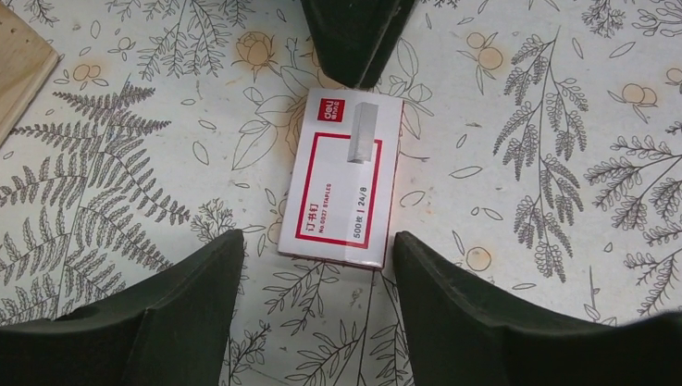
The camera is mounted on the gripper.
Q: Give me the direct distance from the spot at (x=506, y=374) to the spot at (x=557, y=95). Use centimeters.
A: It comes to 14.6 centimeters.
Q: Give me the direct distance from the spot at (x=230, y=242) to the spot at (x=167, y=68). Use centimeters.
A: It comes to 10.0 centimeters.
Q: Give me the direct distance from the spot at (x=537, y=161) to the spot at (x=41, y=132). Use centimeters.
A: It comes to 21.6 centimeters.
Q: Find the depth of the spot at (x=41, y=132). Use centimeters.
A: 17.3 centimeters from the camera.
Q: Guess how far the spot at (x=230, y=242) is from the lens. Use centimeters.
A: About 13.0 centimeters.
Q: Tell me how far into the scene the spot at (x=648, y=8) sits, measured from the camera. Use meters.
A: Its depth is about 0.183 meters.
